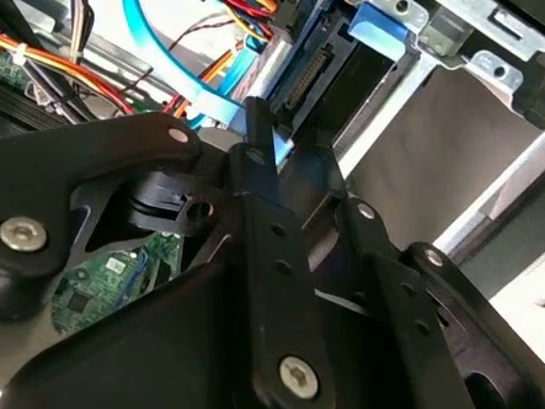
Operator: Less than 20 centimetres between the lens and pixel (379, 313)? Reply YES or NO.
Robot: YES
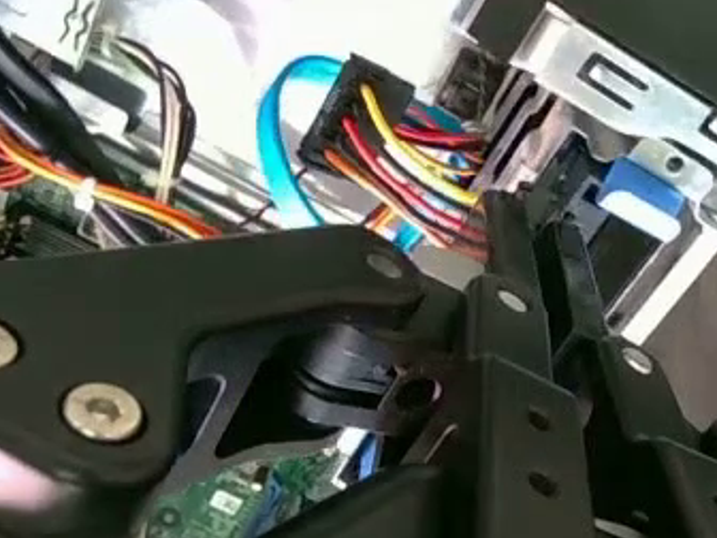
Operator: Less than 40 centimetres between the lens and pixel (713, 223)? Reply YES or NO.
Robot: YES
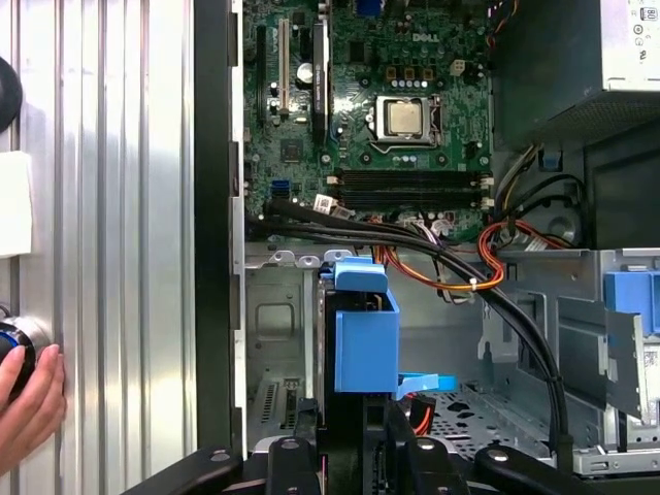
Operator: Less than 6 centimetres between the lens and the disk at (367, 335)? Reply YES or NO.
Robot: NO
